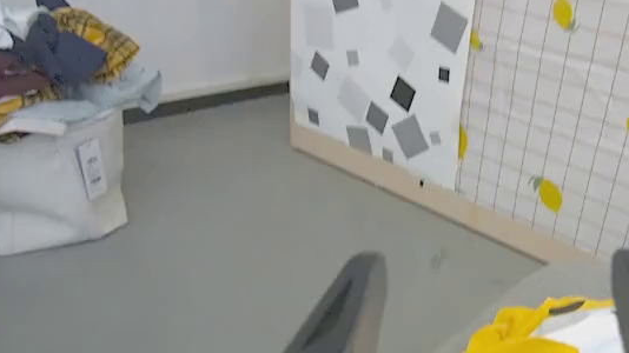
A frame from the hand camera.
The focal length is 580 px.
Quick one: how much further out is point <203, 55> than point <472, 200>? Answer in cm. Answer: approximately 66.3 centimetres
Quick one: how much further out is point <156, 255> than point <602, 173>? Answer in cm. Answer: approximately 25.9 centimetres
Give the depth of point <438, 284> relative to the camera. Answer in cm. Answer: approximately 109.2 centimetres
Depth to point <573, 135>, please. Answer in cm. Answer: approximately 100.2 centimetres
